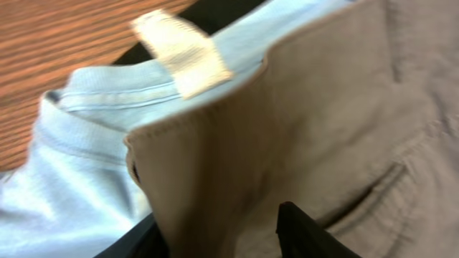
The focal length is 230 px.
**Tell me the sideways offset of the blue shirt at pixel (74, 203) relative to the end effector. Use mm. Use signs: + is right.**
-74

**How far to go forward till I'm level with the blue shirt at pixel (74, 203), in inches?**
0.5

